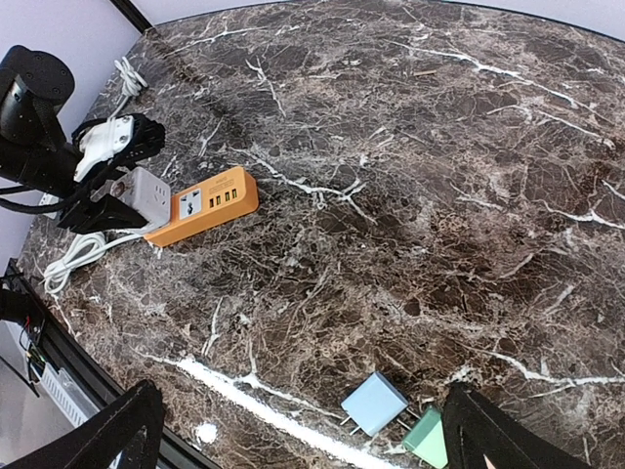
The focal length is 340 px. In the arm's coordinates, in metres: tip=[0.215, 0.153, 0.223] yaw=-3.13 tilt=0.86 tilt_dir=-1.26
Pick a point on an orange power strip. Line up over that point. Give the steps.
Orange power strip: pixel (225, 197)
Going straight down, the gripper lands at: (380, 371)
Error right in the picture ≈ -0.160 m
Error up in the picture ≈ 0.188 m
Picture right, in the arm's axes = (cos(yaw), sin(yaw)) = (cos(-3.13), sin(-3.13)) = (-1.000, -0.012)
Picture up, in the arm's axes = (-sin(yaw), cos(yaw)) = (0.012, -1.000)
Move = error right × picture right + error up × picture up = -0.160 × (-1.000, -0.012) + 0.188 × (0.012, -1.000) = (0.162, -0.186) m
Goal = tip + move = (0.215, 0.153) + (0.162, -0.186) = (0.377, -0.033) m
Length of the move = √(0.162² + (-0.186)²) = 0.247 m
Lined up to begin with (within 0.02 m)? 0.247 ≥ 0.02, so no
